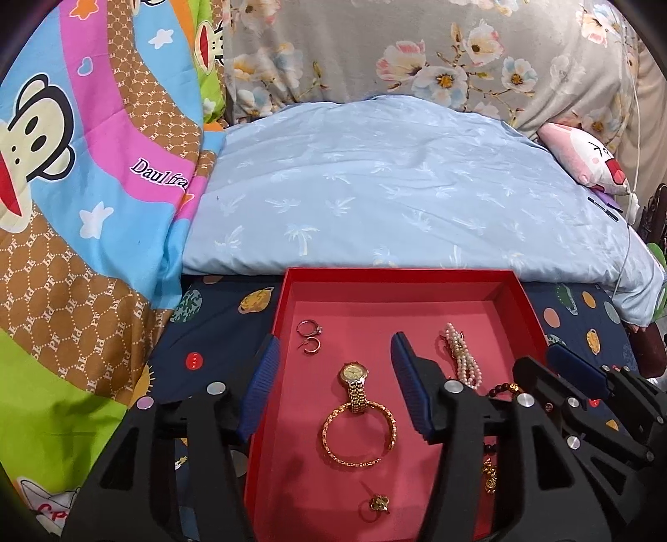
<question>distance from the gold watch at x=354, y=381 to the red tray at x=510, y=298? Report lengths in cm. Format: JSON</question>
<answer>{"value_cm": 19.0}</answer>
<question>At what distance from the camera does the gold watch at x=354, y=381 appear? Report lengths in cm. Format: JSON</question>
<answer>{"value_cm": 19.5}</answer>
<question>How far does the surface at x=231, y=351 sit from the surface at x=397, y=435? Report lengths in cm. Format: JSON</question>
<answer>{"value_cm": 17.2}</answer>
